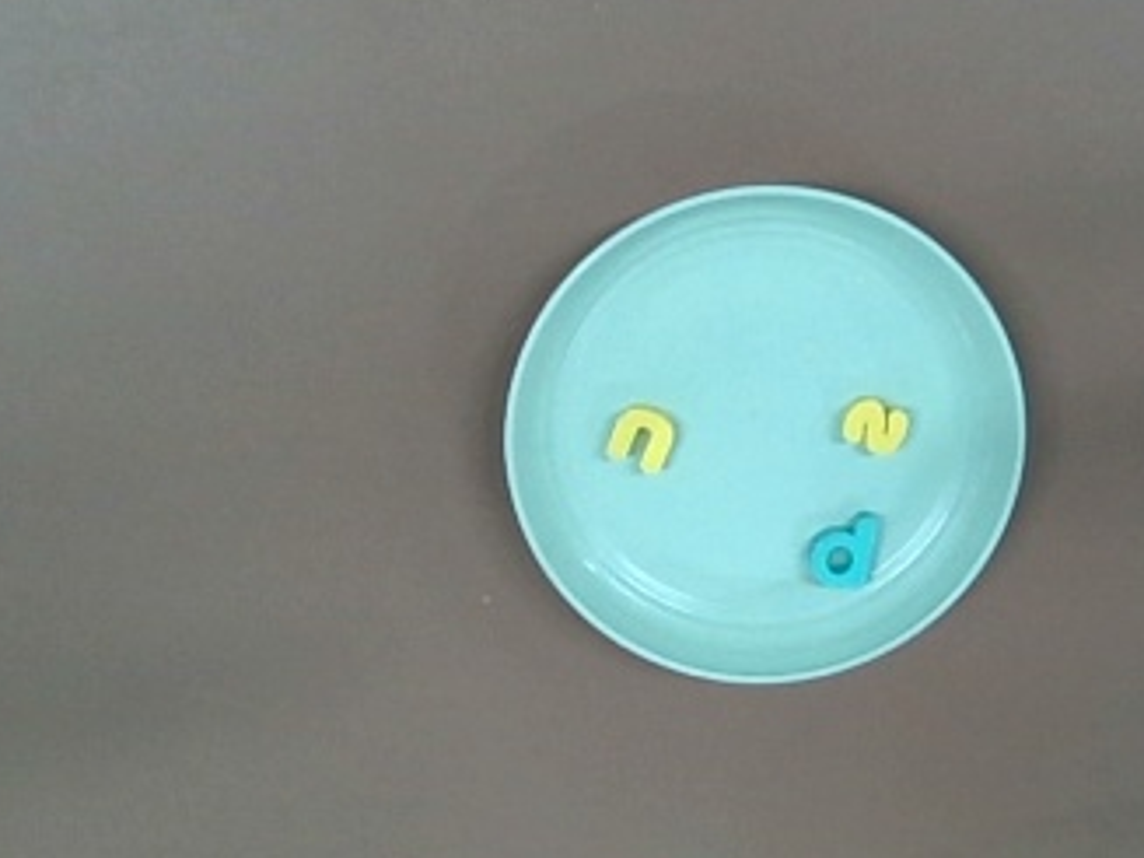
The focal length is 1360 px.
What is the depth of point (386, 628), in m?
0.560
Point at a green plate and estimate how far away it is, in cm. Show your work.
Pixel: (606, 558)
Edges: (505, 434), (1026, 434)
Span in the image = 1026 - 505 = 521 px
True span ~ 19.9 cm
Depth = focal length * true span / span in the image = 1360 * 19.9 / 521 = 51.9 cm
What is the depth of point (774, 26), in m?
0.493
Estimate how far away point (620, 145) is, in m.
0.504
